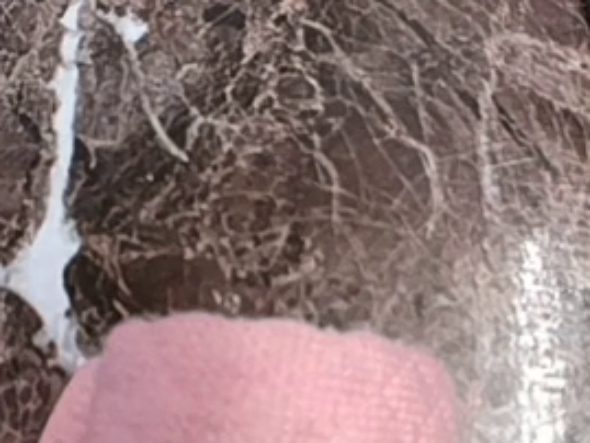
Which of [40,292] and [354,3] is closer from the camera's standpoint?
[40,292]

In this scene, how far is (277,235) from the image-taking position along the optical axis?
139 mm

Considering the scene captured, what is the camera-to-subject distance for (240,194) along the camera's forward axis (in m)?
0.143

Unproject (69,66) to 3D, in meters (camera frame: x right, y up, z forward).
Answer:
(-0.049, 0.035, 0.159)

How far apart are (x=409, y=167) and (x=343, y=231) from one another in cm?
1.8

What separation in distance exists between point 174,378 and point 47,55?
0.106 meters

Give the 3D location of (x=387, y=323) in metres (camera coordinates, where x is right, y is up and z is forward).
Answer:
(0.016, -0.018, 0.132)

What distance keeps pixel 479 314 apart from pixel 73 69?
0.324ft

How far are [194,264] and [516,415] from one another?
64mm

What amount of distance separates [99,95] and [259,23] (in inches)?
1.49

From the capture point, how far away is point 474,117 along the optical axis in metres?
0.148

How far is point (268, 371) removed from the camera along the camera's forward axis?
0.079 meters

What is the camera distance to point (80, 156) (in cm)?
14.9

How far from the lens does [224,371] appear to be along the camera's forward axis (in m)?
0.079

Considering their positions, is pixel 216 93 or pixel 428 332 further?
pixel 216 93

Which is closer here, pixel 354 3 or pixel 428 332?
pixel 428 332

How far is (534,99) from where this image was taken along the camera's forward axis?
0.149 meters

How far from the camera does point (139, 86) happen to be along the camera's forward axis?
155 millimetres

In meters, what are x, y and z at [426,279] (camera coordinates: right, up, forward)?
(0.024, -0.010, 0.135)

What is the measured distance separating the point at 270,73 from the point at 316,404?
9.2 centimetres

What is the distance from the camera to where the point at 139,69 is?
157 millimetres
